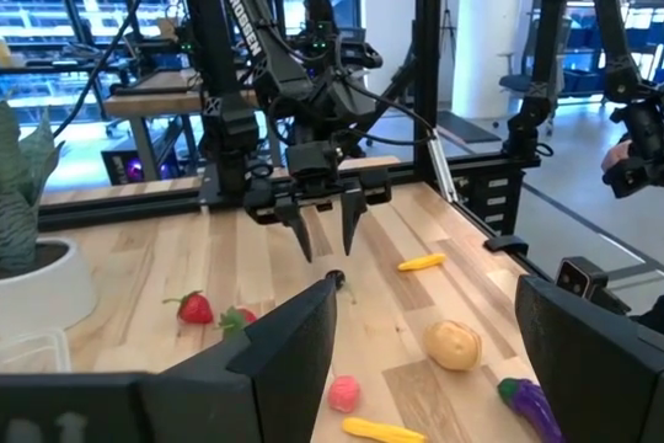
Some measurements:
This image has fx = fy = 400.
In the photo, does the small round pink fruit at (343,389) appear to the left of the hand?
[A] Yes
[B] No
[A] Yes

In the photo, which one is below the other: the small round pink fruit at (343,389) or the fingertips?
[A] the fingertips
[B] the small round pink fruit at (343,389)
[B] the small round pink fruit at (343,389)

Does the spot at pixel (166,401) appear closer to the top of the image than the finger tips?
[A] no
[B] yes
[A] no

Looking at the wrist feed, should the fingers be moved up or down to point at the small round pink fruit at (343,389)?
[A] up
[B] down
[B] down

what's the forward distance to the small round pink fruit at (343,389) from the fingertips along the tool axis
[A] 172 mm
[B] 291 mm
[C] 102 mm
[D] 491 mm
[A] 172 mm

